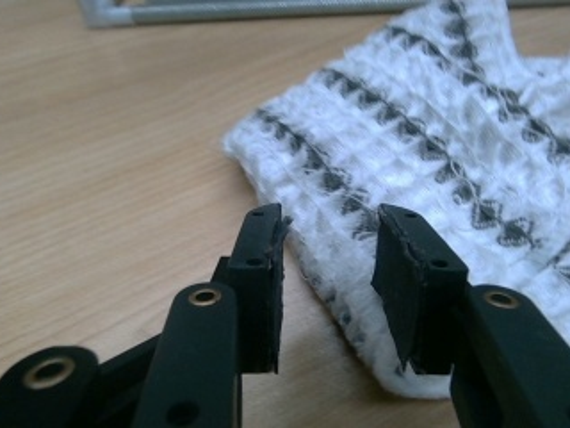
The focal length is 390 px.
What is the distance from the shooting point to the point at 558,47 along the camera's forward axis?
0.654ft

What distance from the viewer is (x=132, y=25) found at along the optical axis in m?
0.264

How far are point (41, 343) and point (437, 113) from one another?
0.561 ft

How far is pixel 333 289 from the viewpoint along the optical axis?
0.108 m

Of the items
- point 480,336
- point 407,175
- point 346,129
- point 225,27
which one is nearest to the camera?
point 480,336

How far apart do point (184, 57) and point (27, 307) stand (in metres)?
0.160

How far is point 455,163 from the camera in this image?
0.455 feet

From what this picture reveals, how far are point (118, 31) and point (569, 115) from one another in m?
0.266

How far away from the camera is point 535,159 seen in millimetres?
130

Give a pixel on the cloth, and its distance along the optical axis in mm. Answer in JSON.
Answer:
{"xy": [488, 170], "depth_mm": 136}

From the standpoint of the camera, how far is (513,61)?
0.552 feet

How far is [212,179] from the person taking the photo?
0.557 feet

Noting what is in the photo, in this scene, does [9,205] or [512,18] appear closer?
[9,205]

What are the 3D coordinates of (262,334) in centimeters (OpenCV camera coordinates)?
(-0.4, 2.4, 7.7)

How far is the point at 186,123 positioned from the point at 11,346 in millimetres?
118

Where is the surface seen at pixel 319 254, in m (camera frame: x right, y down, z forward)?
(0.011, 0.012, 0.118)

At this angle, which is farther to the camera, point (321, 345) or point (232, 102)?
point (232, 102)

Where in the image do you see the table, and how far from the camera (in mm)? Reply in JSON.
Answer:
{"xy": [50, 150], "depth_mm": 193}

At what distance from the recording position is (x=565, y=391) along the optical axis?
47mm
